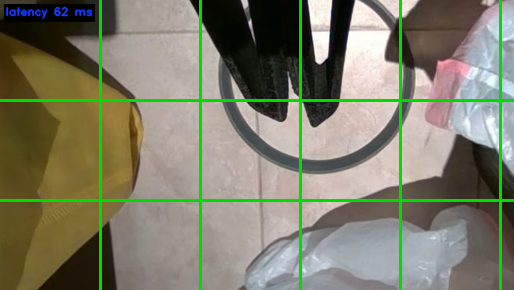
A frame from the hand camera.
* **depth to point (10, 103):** 514 mm
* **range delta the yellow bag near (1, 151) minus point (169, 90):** -186 mm
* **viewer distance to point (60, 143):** 541 mm
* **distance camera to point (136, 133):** 663 mm
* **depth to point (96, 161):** 583 mm
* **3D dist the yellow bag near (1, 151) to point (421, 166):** 455 mm
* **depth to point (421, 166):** 642 mm
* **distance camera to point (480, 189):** 637 mm
